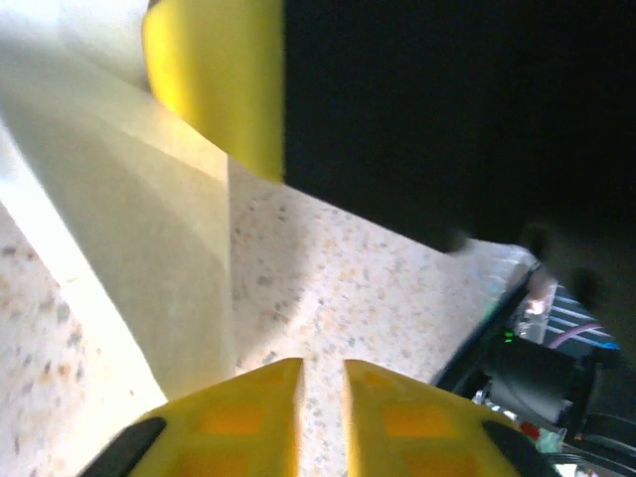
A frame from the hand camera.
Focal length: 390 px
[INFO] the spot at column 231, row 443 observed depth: 59 mm
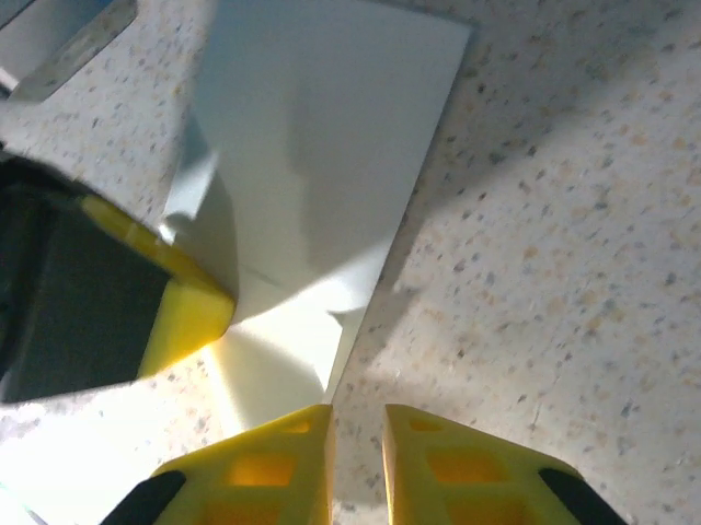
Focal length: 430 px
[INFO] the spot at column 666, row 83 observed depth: 111 mm
